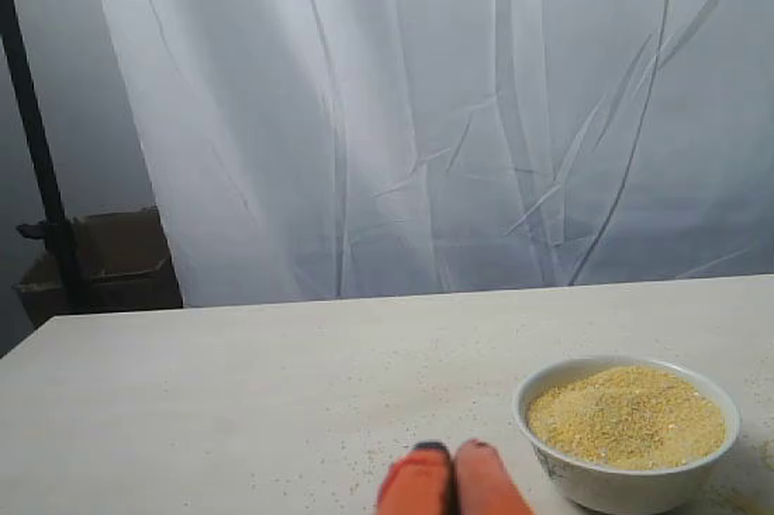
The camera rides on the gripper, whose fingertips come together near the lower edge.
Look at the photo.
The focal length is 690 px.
The arm's lateral step to align the jaws with the bowl at (629,438) is 102 millimeters right.
